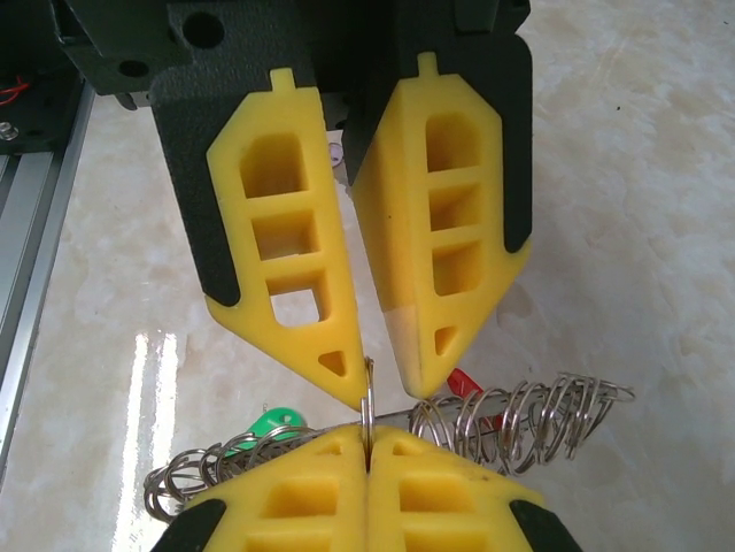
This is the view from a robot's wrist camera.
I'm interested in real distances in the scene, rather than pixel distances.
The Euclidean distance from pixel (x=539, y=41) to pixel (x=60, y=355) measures 47 cm.
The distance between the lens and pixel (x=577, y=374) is 26 cm.
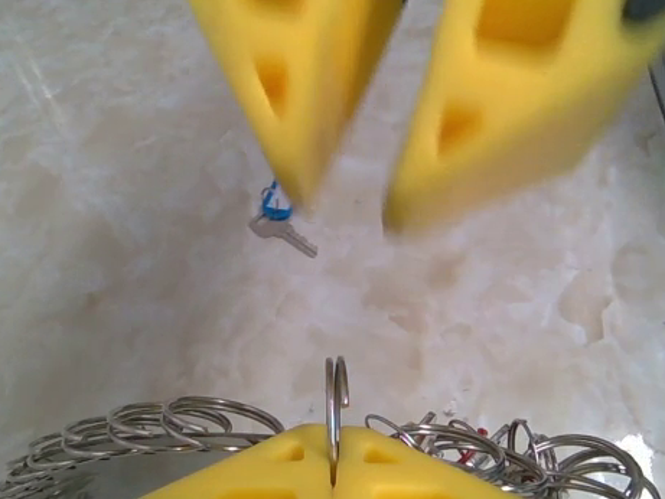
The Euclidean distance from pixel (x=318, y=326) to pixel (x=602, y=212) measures 19 cm.
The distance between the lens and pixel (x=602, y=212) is 36 cm.
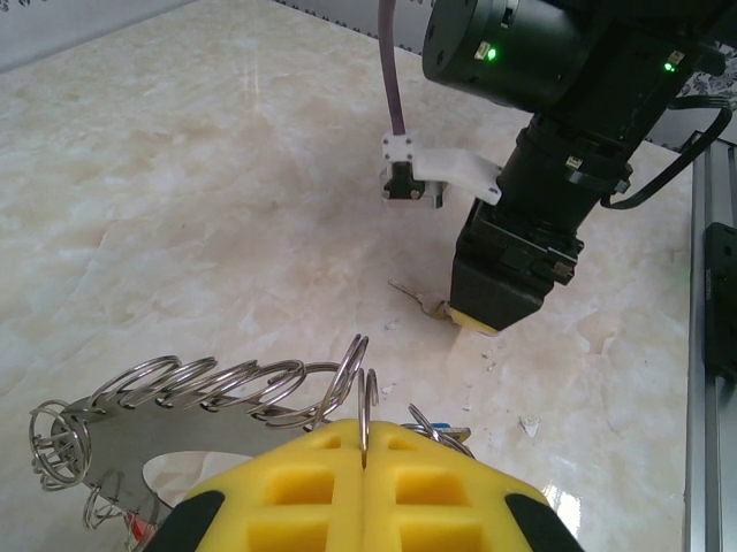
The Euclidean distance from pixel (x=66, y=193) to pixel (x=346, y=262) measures 24 cm.
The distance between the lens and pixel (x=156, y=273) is 34 cm.
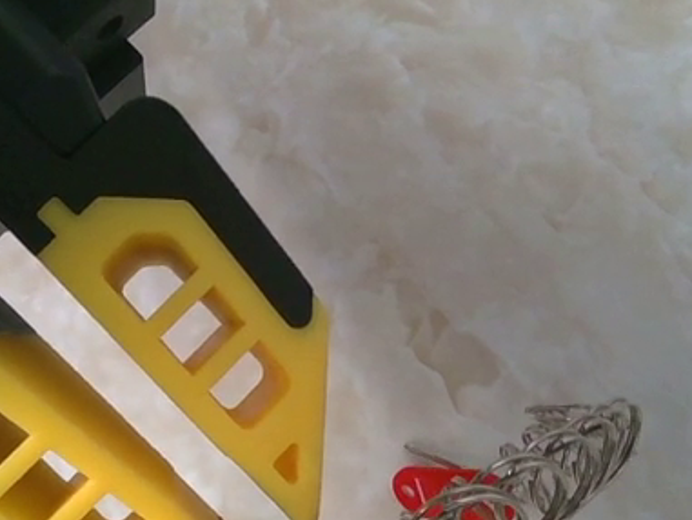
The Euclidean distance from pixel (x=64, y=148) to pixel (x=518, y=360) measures 25 cm.
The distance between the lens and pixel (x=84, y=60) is 12 cm.
